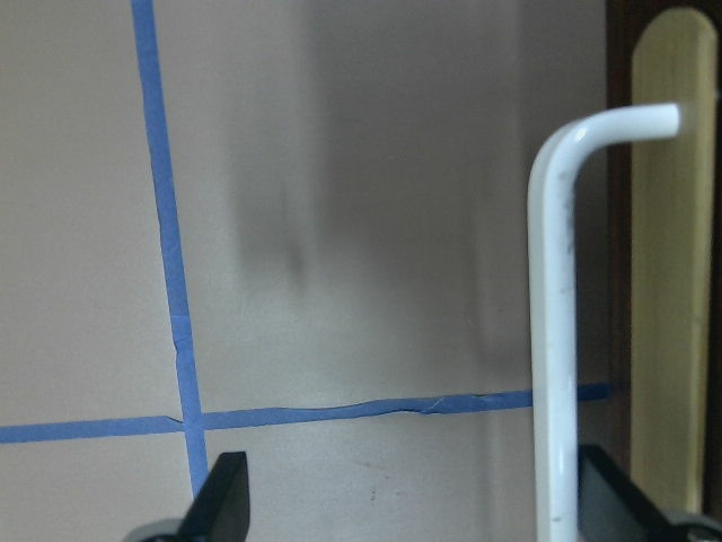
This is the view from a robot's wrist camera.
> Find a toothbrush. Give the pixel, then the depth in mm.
Can't see any toothbrush
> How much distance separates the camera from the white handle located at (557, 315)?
146 mm
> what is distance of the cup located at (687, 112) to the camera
Not in the image
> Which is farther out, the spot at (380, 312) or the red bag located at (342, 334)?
No red bag in this image
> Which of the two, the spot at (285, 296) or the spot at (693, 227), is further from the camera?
The spot at (285, 296)
